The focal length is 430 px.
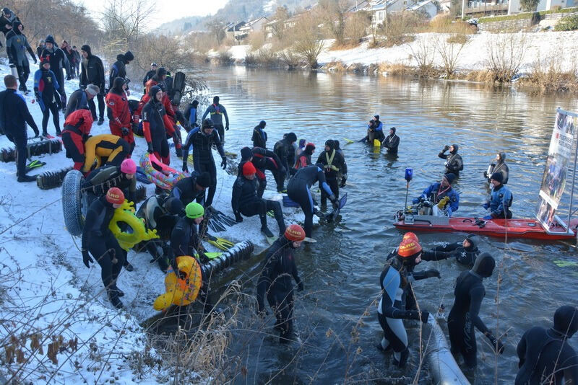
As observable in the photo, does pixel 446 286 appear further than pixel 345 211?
No

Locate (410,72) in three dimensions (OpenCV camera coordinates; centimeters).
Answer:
(1169, -1162, 4128)

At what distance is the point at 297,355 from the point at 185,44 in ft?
82.1

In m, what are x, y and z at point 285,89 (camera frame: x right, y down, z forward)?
(-0.26, -8.34, 34.38)

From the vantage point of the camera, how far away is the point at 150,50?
23141 mm

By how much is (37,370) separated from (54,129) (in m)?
8.52

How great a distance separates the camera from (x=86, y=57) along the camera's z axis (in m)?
10.3

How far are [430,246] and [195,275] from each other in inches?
204

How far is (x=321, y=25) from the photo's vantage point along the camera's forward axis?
6016 cm

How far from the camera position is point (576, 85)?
1105 inches

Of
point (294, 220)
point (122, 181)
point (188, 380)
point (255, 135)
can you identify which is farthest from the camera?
point (255, 135)

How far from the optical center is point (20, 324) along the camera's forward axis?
4.38m

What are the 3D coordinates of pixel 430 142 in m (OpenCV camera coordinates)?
(5.49, -1.95, 16.61)

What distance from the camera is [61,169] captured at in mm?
8008

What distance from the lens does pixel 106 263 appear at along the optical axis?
5461 mm

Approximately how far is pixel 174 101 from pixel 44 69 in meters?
3.88

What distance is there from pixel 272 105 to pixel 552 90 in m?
19.2

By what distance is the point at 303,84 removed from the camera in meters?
37.3

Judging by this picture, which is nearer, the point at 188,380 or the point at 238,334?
the point at 188,380

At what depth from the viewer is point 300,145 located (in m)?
11.1

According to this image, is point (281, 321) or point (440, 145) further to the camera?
point (440, 145)

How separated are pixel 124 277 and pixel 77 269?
2.12 ft

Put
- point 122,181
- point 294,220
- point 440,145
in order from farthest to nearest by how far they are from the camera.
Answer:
point 440,145 > point 294,220 > point 122,181
